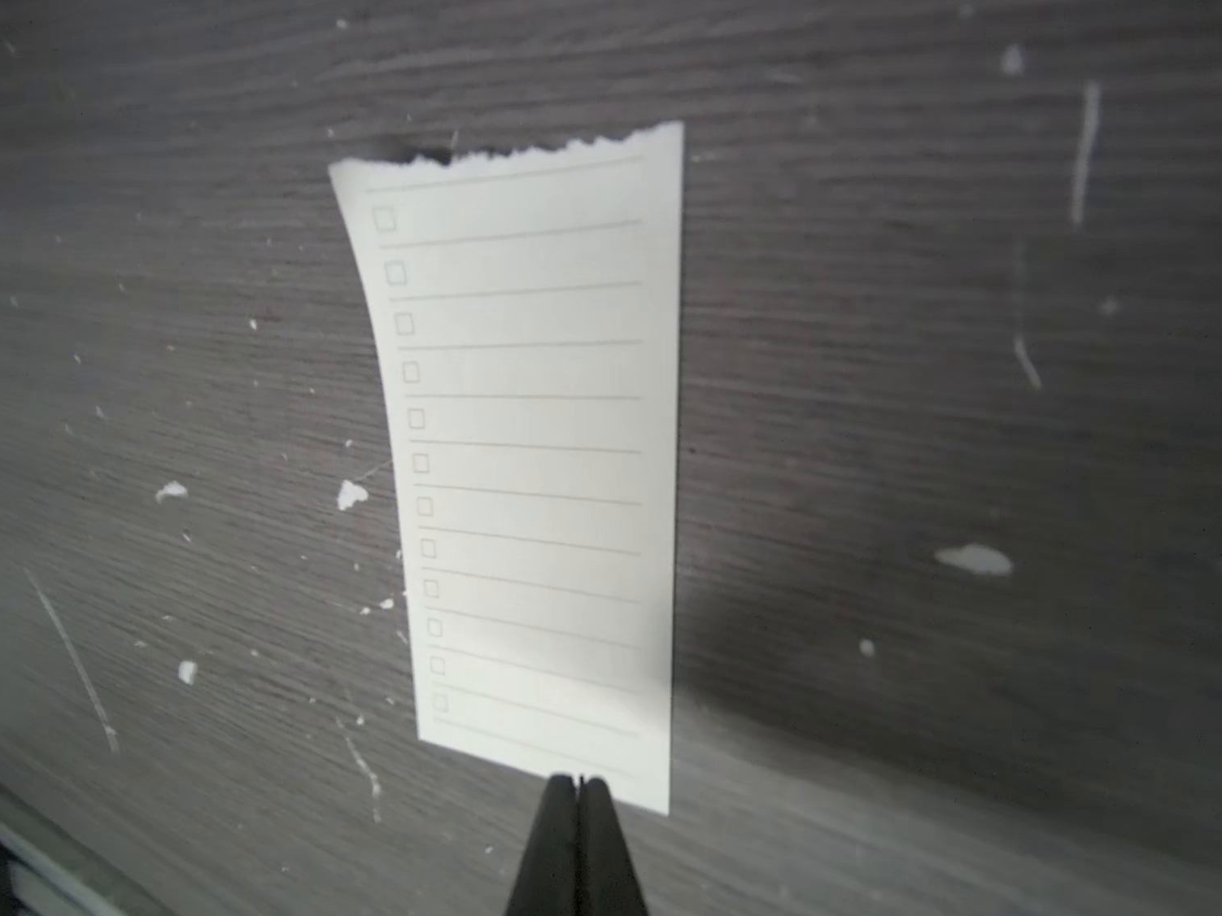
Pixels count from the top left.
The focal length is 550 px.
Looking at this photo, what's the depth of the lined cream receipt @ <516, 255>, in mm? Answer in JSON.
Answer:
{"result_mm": 109}
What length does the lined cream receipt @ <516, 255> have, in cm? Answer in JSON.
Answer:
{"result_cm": 12.9}
